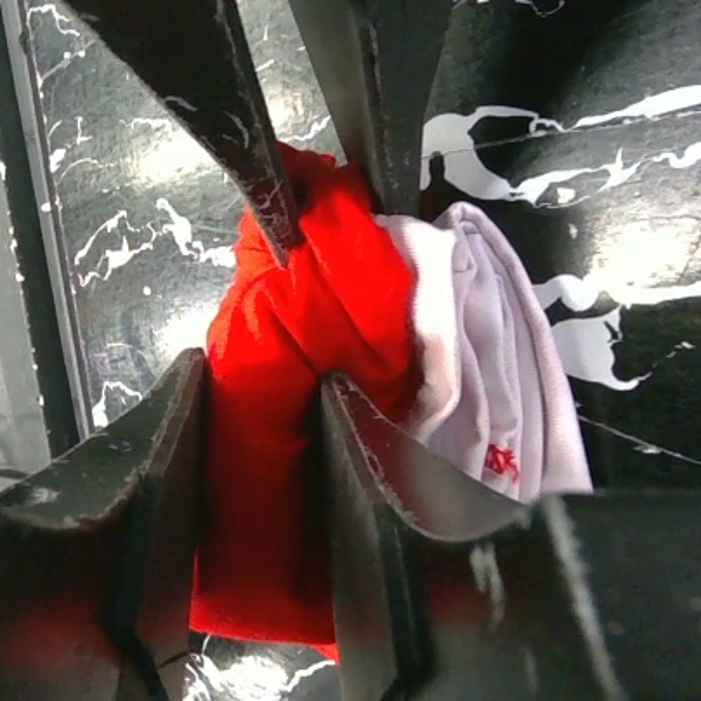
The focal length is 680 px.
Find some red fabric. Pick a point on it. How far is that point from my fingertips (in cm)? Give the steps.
Where the fingertips would meet: at (264, 380), depth ≈ 14.9 cm
Red fabric: at (313, 318), depth ≈ 12.7 cm
Forward = object depth - fingertip depth = 12.7 - 14.9 = -2.2 cm
Right of the fingertips ≈ 0.9 cm
Down from the fingertips ≈ -1.4 cm
Distance = sqrt(forward^2 + right^2 + down^2) = sqrt((-2.2)^2 + 0.9^2 + (-1.4)^2) = 2.8 cm
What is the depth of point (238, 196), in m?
0.200
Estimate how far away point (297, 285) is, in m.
0.127
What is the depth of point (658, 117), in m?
0.120
